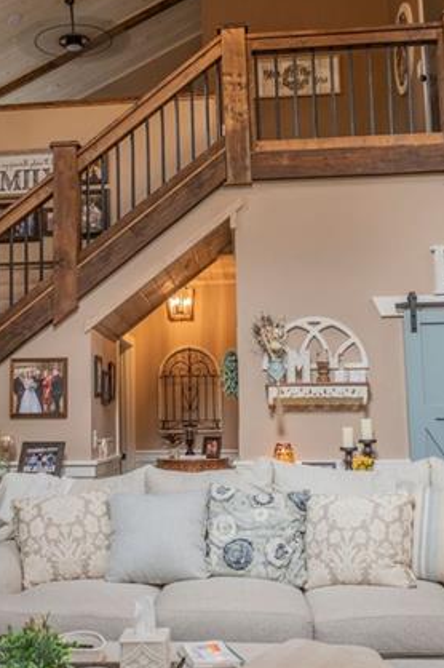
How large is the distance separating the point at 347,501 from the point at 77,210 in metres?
3.27

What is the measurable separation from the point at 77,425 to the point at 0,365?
2.36ft

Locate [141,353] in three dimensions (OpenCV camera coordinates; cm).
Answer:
(-103, 25, 1046)

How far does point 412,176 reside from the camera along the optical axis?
610cm

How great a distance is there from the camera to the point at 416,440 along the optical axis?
233 inches

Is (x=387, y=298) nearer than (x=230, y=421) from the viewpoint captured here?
Yes

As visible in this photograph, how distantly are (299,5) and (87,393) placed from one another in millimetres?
5354

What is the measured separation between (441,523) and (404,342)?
2.27 m

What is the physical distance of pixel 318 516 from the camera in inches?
152

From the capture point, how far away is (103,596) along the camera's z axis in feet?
11.6

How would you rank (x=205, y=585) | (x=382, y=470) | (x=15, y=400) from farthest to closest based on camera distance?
(x=15, y=400), (x=382, y=470), (x=205, y=585)

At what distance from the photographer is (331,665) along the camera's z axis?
266 centimetres

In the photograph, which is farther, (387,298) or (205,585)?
(387,298)

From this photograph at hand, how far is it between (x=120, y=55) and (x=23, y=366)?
22.3 feet

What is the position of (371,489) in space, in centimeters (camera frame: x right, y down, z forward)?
(72, 76, 412)

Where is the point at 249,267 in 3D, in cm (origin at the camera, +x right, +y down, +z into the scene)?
(20, -48, 606)

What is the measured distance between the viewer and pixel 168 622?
334 cm

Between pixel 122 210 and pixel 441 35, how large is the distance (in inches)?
124

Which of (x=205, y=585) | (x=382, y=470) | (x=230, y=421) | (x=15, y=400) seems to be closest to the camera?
(x=205, y=585)

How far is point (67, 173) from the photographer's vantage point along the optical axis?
611cm

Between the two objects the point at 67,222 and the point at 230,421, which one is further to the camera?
the point at 230,421

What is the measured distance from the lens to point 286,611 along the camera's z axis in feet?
11.1

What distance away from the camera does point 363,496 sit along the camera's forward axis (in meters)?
3.92
